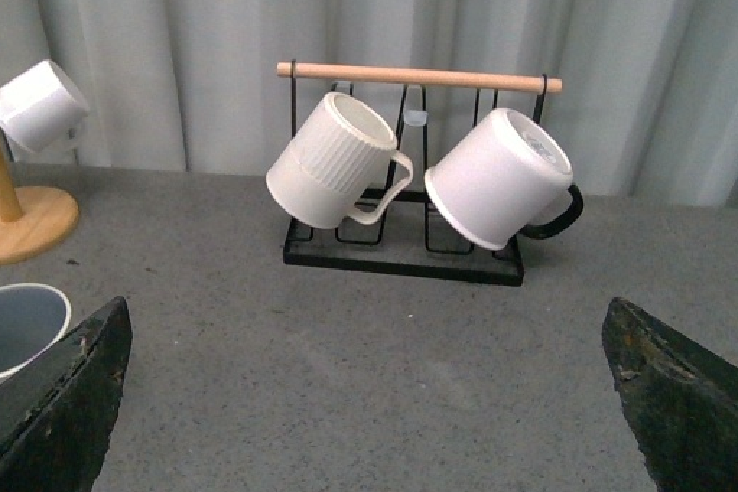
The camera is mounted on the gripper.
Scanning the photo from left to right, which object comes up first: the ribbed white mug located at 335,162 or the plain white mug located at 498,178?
The ribbed white mug
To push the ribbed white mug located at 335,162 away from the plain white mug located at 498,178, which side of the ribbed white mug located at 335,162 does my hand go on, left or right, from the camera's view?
Right
